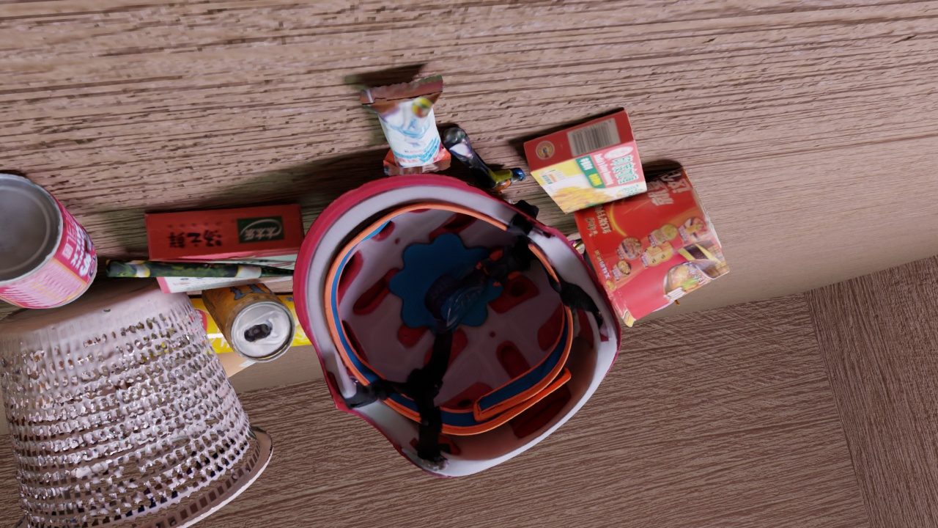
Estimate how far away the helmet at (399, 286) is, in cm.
53.7
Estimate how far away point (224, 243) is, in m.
0.514
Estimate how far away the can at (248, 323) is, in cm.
62.4
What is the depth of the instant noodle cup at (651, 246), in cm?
64.7
